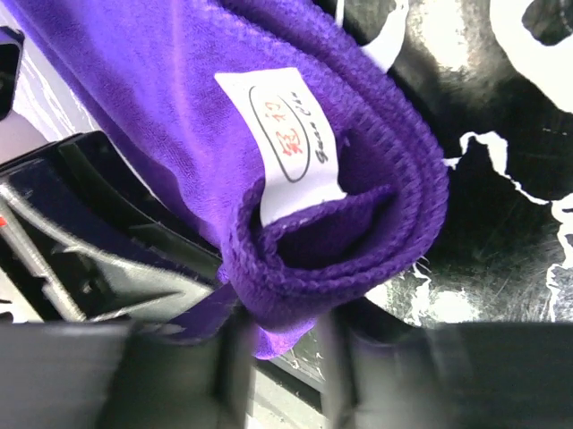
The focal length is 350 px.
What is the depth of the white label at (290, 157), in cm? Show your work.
Real size ≈ 3.8 cm
Opposite edges: (263, 71), (306, 207)
Apparent size = √((306 - 263)² + (207 - 71)²) = 143 px
Distance = focal length × real size / apparent size = 350 × 3.8 / 143 = 9.3 cm
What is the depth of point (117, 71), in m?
0.153
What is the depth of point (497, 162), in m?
0.083
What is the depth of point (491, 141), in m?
0.081
